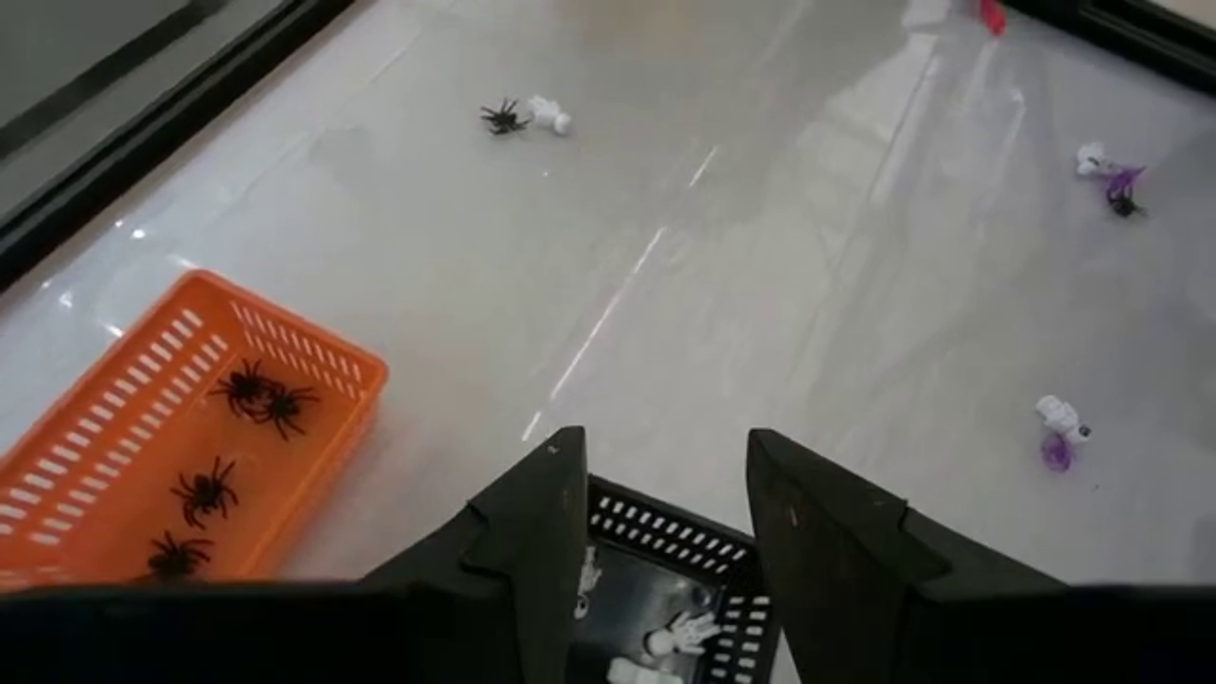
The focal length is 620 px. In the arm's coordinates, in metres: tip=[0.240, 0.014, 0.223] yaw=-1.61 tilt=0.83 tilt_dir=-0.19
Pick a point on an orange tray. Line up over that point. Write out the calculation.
Orange tray: pixel (137, 428)
Going straight down, the gripper lands at: (560, 586)
Offset right in the image: about -0.210 m
Offset up in the image: about 0.066 m
Image right, in the arm's axes = (cos(yaw), sin(yaw)) = (cos(-1.61), sin(-1.61)) = (-0.039, -0.999)
Image up, in the arm's axes = (-sin(yaw), cos(yaw)) = (0.999, -0.039)
Move = offset right * image right + offset up * image up = -0.210 * (-0.039, -0.999) + 0.066 * (0.999, -0.039) = (0.074, 0.207) m
Target = tip + move = (0.240, 0.014) + (0.074, 0.207) = (0.314, 0.221) m
Length of the move = sqrt(0.074^2 + 0.207^2) = 0.220 m
Already lined up (within 0.02 m)? 0.220 >= 0.02, so no
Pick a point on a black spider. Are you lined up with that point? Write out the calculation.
Black spider: pixel (200, 494)
Going straight down, the gripper lands at: (560, 586)
Offset right in the image: about -0.180 m
Offset up in the image: about 0.038 m
Image right, in the arm's axes = (cos(yaw), sin(yaw)) = (cos(-1.61), sin(-1.61)) = (-0.039, -0.999)
Image up, in the arm's axes = (-sin(yaw), cos(yaw)) = (0.999, -0.039)
Move = offset right * image right + offset up * image up = -0.180 * (-0.039, -0.999) + 0.038 * (0.999, -0.039) = (0.045, 0.178) m
Target = tip + move = (0.240, 0.014) + (0.045, 0.178) = (0.285, 0.192) m
Length of the move = sqrt(0.045^2 + 0.178^2) = 0.184 m
Lined up (within 0.02 m)? 0.184 >= 0.02, so no
